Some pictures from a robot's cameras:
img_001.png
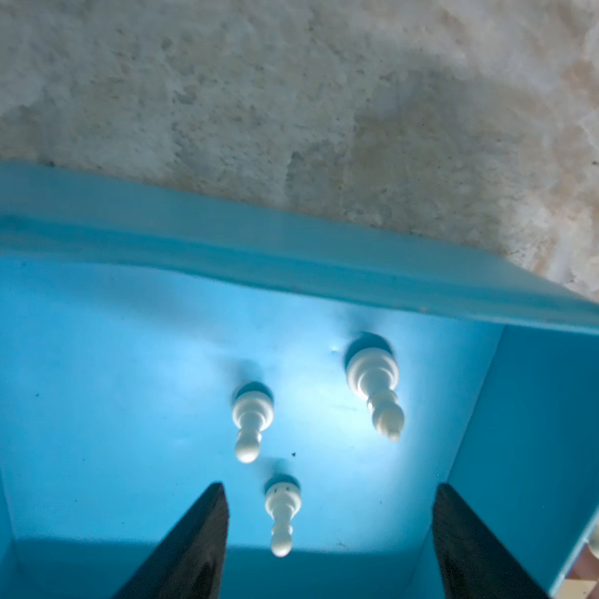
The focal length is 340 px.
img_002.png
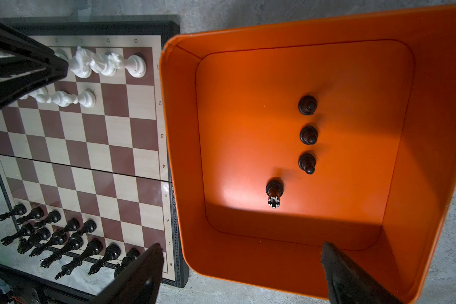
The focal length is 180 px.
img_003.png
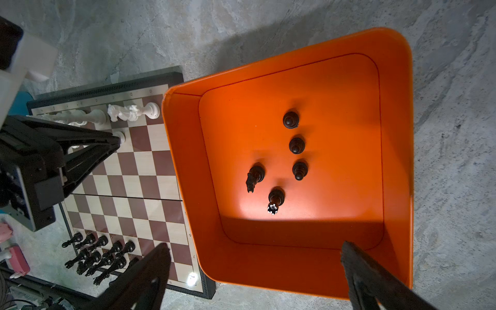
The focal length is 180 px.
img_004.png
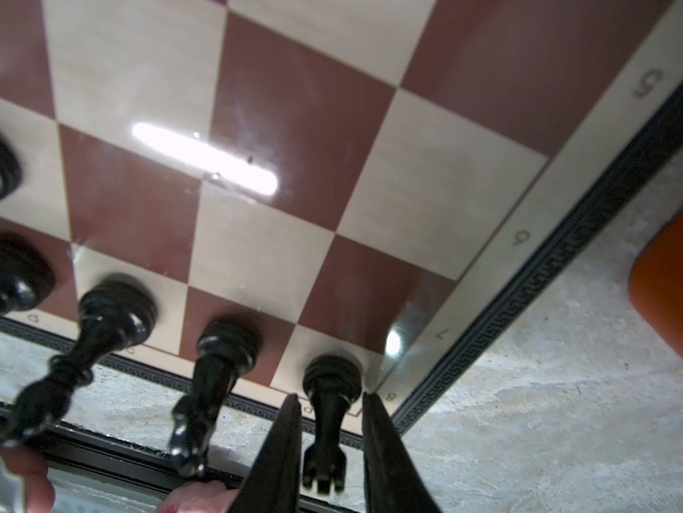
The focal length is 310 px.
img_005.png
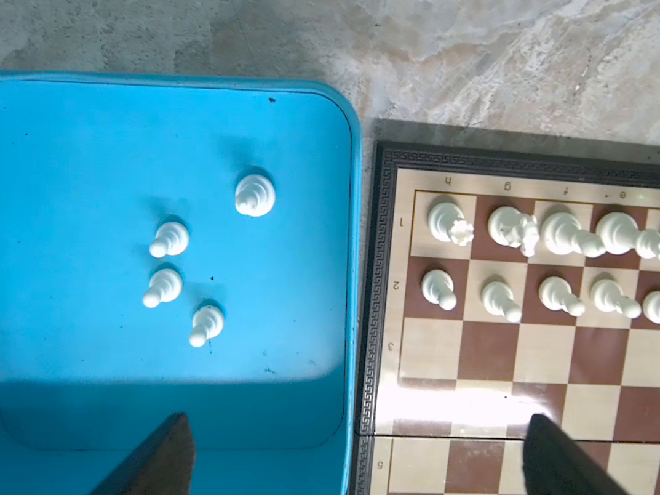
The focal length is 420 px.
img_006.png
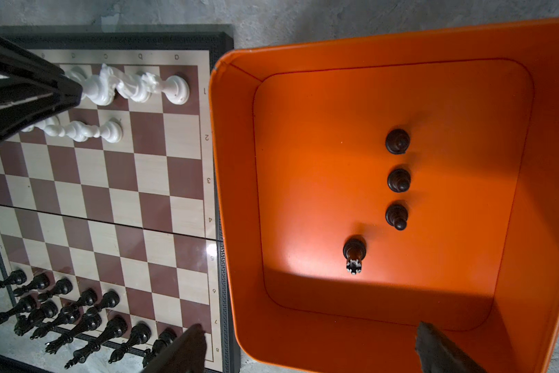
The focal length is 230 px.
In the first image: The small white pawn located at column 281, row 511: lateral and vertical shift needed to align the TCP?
Move 18 millimetres left and 46 millimetres down to align with the small white pawn located at column 281, row 511.

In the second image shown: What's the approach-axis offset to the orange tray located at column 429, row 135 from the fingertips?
It's 47 millimetres.

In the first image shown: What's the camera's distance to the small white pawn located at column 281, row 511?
Roughly 140 millimetres.

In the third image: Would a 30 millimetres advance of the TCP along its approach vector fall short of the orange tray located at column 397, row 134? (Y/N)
Y

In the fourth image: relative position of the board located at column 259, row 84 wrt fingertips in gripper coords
Roughly 12 millimetres left, 85 millimetres up and 0 millimetres forward.

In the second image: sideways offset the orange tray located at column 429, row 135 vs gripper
127 millimetres right.

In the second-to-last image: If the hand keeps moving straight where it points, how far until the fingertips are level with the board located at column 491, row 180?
127 millimetres more.

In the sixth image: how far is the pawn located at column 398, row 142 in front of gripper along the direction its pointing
Around 89 millimetres to go.

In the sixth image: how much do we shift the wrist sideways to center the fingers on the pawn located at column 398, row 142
Probably 59 millimetres right.

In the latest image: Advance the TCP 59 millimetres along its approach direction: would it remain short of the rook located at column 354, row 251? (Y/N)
Y

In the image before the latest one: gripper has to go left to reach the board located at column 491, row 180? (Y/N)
N

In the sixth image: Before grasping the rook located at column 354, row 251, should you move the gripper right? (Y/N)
Y

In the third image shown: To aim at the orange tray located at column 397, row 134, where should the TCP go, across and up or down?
102 millimetres right and 43 millimetres up in the tool frame.

